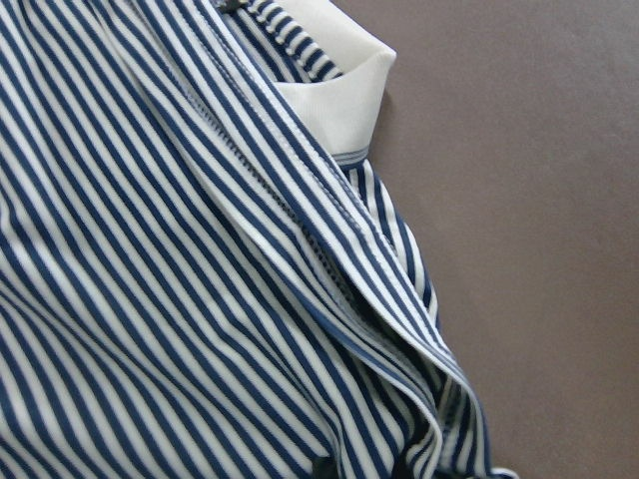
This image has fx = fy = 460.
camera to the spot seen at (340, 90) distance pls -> 178 mm
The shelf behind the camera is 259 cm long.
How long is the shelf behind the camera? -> The shelf behind the camera is 259 cm long.
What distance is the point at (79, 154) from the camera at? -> 175 mm
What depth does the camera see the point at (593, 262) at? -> 175 mm
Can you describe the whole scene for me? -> A crumpled piece of navy and white striped fabric fills the left and middle of the view, with folded edges and some plain white cloth near the top. It lies on a plain brownish-grey surface that is empty on the right.
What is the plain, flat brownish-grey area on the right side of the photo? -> A bare surface, likely a tabletop
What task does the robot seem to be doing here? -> Handling or folding cloth
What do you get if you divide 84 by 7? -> Dividing 84 by 7 gives 12.
